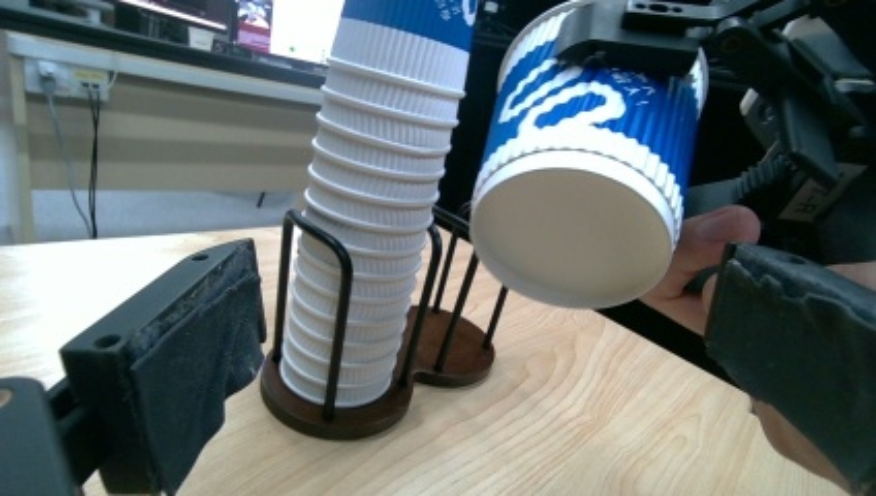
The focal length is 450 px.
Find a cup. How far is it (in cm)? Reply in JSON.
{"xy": [581, 178], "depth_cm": 10.9}
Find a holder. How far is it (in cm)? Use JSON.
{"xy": [445, 354], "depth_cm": 34.9}
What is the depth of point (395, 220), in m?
0.248
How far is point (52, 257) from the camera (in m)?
0.382
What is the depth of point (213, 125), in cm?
146.8
